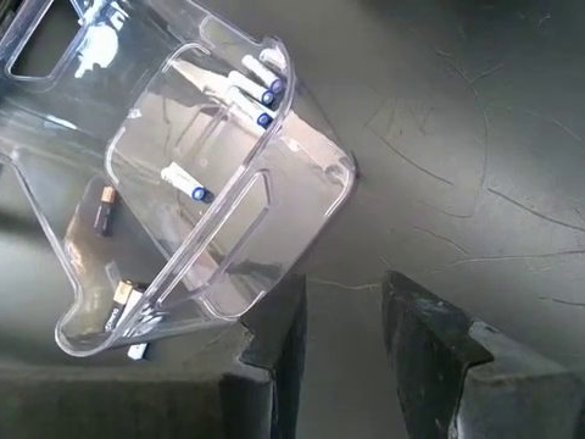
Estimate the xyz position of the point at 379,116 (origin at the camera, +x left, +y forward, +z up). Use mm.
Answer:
(-55, 250, 65)

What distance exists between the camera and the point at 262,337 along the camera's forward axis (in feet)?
0.23

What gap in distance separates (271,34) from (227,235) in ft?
0.66

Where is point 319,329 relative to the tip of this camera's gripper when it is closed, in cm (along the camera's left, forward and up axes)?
(-0.3, 12.7, -4.6)

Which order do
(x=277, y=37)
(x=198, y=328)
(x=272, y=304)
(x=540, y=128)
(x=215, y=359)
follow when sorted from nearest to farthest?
(x=215, y=359) < (x=272, y=304) < (x=540, y=128) < (x=198, y=328) < (x=277, y=37)

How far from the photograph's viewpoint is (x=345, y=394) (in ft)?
0.72

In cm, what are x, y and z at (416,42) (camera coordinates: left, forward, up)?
(-7.9, 25.0, 11.3)

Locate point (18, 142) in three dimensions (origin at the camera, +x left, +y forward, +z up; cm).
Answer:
(20.7, 30.4, 5.9)

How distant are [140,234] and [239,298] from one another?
0.377 ft

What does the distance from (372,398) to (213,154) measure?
20.5 centimetres

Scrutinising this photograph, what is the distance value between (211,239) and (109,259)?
212 millimetres

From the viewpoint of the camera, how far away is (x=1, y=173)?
470mm

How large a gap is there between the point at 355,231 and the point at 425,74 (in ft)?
0.35

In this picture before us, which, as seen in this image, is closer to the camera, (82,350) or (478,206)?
(82,350)

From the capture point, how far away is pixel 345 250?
0.786 ft

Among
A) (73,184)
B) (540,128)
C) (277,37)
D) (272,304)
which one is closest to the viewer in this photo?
(272,304)

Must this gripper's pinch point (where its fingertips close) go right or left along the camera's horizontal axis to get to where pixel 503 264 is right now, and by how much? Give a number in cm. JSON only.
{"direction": "right", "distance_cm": 9.3}

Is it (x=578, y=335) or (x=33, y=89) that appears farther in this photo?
(x=33, y=89)

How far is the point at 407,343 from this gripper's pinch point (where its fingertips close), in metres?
0.03

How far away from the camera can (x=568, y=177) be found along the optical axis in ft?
0.63

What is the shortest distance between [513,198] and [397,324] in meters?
0.15

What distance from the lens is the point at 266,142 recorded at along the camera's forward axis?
0.509 ft

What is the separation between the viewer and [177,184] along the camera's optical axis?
0.32m

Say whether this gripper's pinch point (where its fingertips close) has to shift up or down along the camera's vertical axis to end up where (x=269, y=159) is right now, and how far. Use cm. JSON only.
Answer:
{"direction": "up", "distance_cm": 4.5}

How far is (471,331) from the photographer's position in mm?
69

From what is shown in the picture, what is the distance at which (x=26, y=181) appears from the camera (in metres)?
0.28
